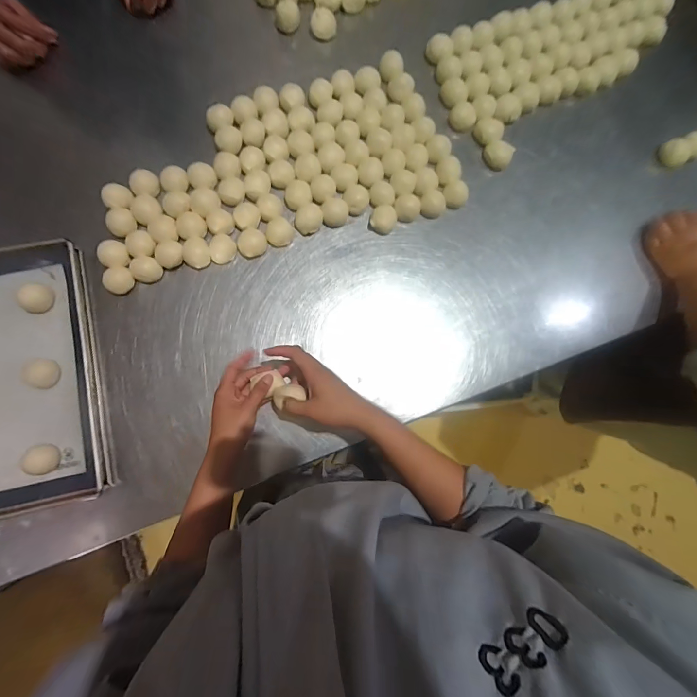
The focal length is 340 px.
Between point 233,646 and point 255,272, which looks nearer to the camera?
point 233,646

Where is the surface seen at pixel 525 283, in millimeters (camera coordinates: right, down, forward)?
(299, -109, 571)

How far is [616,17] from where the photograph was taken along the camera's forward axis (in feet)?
1.98

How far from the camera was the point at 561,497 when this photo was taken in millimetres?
1307

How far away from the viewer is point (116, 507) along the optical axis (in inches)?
26.49

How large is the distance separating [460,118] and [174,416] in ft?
2.19

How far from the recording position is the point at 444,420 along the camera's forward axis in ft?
4.38

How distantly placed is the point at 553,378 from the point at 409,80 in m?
0.85

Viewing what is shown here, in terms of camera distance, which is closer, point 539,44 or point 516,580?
point 516,580

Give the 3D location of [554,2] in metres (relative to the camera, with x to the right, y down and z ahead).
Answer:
(0.359, -0.603, 0.589)

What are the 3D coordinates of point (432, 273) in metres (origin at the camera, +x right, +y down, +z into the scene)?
(0.139, -0.124, 0.558)

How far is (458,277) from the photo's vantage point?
0.56 meters

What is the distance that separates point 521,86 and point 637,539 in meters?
1.60

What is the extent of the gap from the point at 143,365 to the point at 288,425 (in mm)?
241

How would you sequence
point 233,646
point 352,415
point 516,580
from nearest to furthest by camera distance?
point 233,646
point 516,580
point 352,415

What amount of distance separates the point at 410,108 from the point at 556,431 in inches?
49.33

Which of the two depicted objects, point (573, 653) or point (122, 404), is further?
point (122, 404)

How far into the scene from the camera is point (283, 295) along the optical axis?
544 mm

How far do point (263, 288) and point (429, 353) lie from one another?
0.29 m

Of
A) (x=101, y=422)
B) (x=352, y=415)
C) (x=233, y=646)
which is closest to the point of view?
(x=233, y=646)

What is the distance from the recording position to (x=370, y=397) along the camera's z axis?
0.53 metres

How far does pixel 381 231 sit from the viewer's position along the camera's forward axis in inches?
21.79

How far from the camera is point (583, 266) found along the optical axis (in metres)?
0.57
